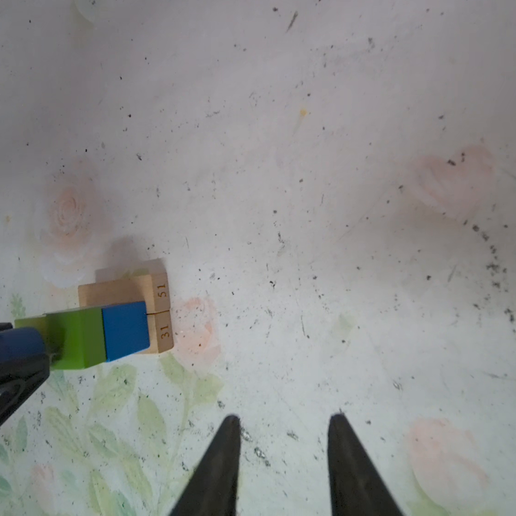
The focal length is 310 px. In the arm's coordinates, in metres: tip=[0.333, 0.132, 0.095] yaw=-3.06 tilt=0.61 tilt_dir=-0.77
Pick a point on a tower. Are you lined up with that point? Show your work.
Tower: at (125, 329)
Where the gripper would land if lowered vertically: (344, 349)
Offset right in the image ≈ -0.129 m
Offset up in the image ≈ 0.007 m
Image right, in the arm's axes = (cos(yaw), sin(yaw)) = (cos(-3.06), sin(-3.06)) = (-0.997, -0.082)
Image up, in the arm's axes = (-sin(yaw), cos(yaw)) = (0.082, -0.997)
Move = offset right · image right + offset up · image up = -0.129 · (-0.997, -0.082) + 0.007 · (0.082, -0.997) = (0.129, 0.004) m
Target = tip + move = (0.333, 0.132) + (0.129, 0.004) = (0.462, 0.136) m
Length of the move = √(0.129² + 0.004²) = 0.129 m
Lined up (within 0.02 m)? 0.129 ≥ 0.02, so no
